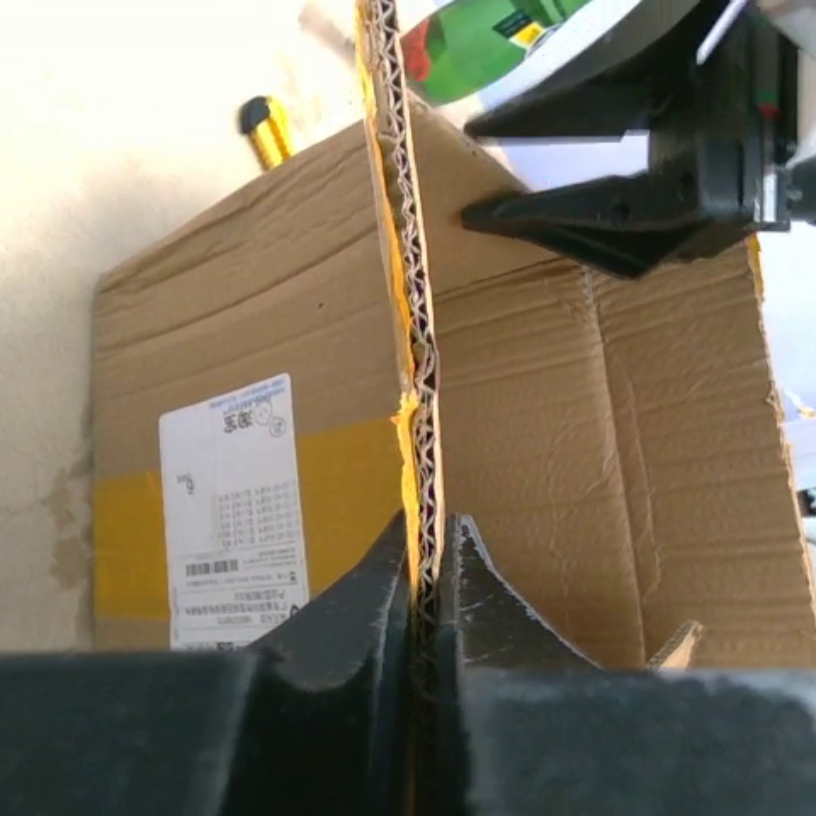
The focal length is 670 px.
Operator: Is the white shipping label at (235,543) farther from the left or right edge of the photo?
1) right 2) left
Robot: 1)
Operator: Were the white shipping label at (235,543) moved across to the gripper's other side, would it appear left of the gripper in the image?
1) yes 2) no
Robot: 2)
